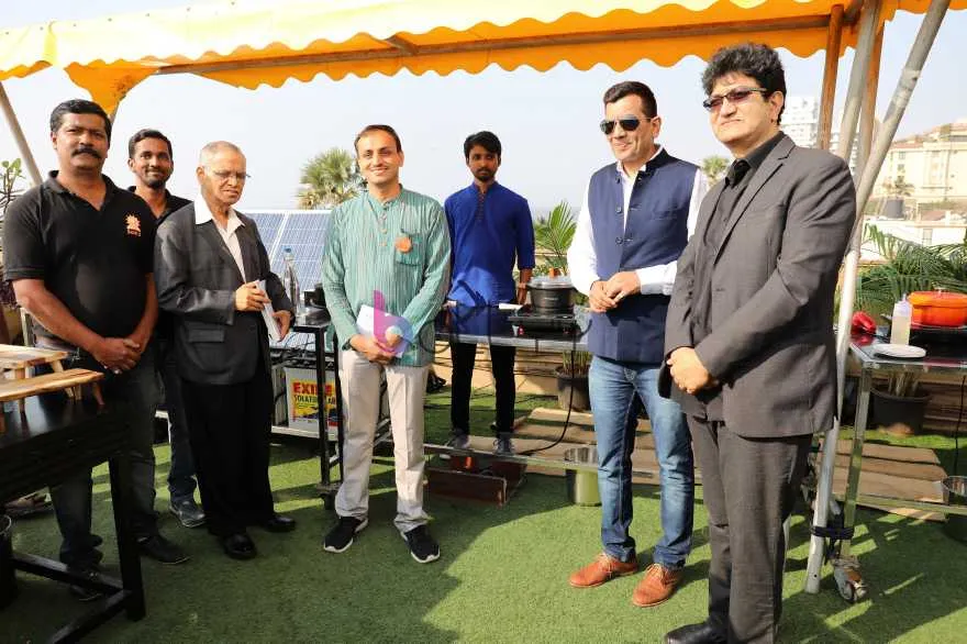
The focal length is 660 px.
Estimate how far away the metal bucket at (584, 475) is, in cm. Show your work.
Edges: (579, 445), (584, 506)
True span: about 35.0 cm
Span in the image = sqrt((584 - 579)^2 + (506 - 445)^2) = 61 px
Distance from the camera = focal length * true span / span in the image = 660 * 35.0 / 61 = 378.7 cm
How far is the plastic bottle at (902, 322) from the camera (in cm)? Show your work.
Edges: (904, 294), (899, 344)
True span: about 21.9 cm
Span in the image = sqrt((904 - 899)^2 + (344 - 294)^2) = 50 px
Distance from the camera = focal length * true span / span in the image = 660 * 21.9 / 50 = 289.1 cm
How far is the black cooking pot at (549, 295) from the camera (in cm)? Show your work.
Edges: (528, 294), (577, 294)
True span: about 24.5 cm
Span in the image = 577 - 528 = 49 px
Distance from the camera = focal length * true span / span in the image = 660 * 24.5 / 49 = 330.0 cm
